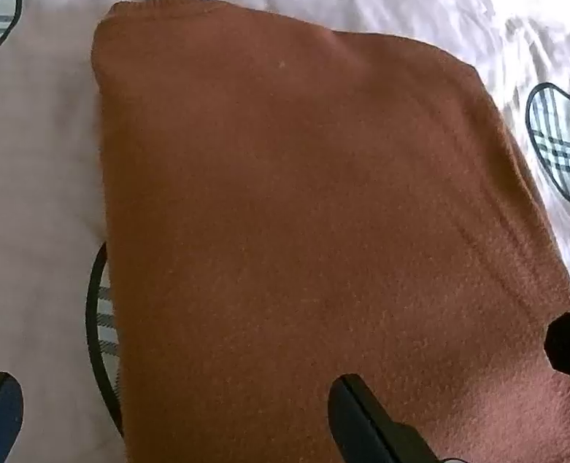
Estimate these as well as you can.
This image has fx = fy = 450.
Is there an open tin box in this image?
Nope

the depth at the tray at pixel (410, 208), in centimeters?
Not found

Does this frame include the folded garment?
Yep

